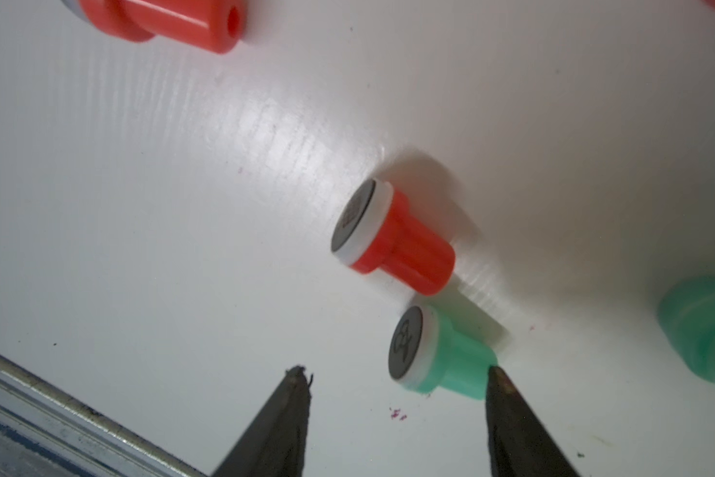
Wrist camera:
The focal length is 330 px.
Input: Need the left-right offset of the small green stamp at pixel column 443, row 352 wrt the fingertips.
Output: 0.014 meters right
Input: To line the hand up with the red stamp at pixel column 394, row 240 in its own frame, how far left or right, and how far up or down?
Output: 0.001 meters left / 0.037 meters up
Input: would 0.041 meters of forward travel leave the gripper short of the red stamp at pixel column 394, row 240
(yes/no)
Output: No
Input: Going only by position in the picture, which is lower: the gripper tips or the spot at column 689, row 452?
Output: The spot at column 689, row 452
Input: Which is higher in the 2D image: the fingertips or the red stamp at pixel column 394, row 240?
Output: The red stamp at pixel column 394, row 240
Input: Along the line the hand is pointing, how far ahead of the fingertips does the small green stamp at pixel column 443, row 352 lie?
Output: ~0.012 meters
